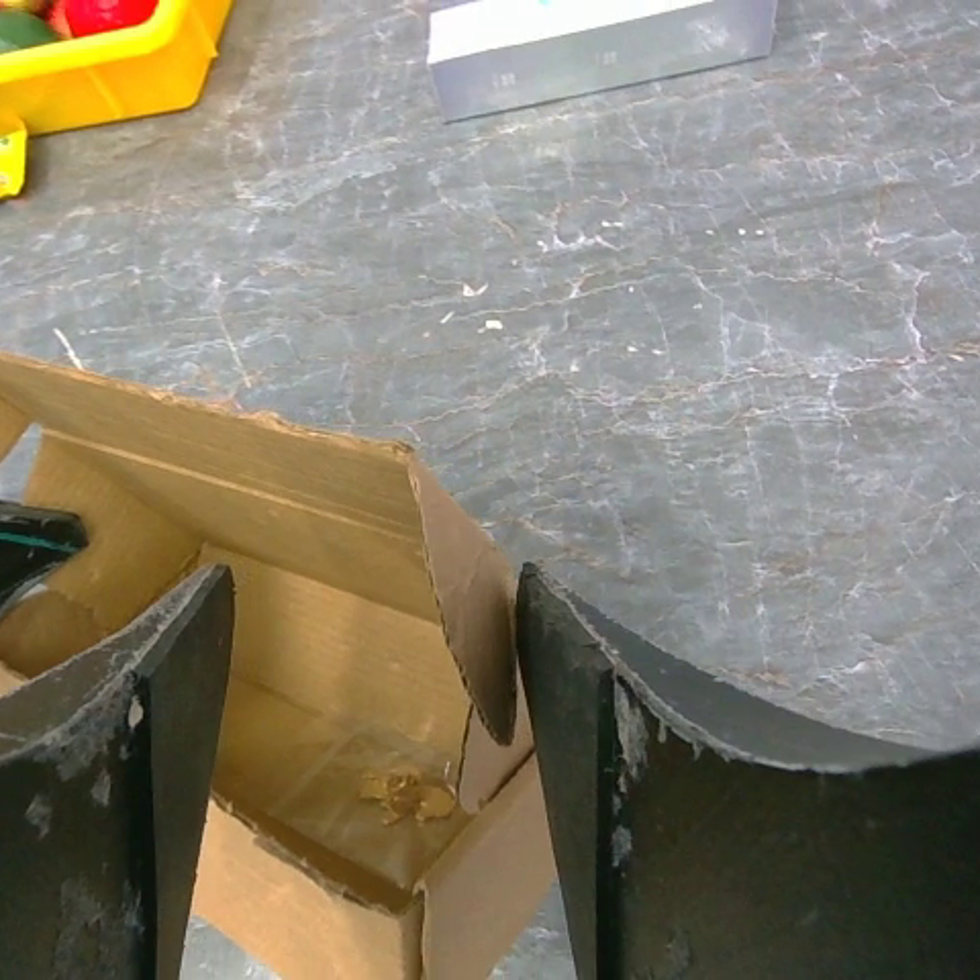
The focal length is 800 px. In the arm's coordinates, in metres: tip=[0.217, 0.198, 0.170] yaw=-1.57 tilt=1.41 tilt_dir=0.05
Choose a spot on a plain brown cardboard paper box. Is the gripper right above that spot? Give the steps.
Plain brown cardboard paper box: pixel (372, 633)
Spot straight below the gripper: (510, 756)
Gap right in the image ~ -0.038 m
Gap up in the image ~ 0.036 m
Image right, in the arm's axes = (cos(yaw), sin(yaw)) = (cos(-1.57), sin(-1.57)) = (0.001, -1.000)
Image up, in the arm's axes = (-sin(yaw), cos(yaw)) = (1.000, 0.001)
Move = gap right * image right + gap up * image up = -0.038 * (0.001, -1.000) + 0.036 * (1.000, 0.001) = (0.036, 0.038) m
New position = tip + move = (0.217, 0.198) + (0.036, 0.038) = (0.253, 0.236) m
Distance to move = sqrt(0.036**2 + 0.038**2) = 0.052 m
Lined up (within 0.02 m)? 0.052 >= 0.02, so no
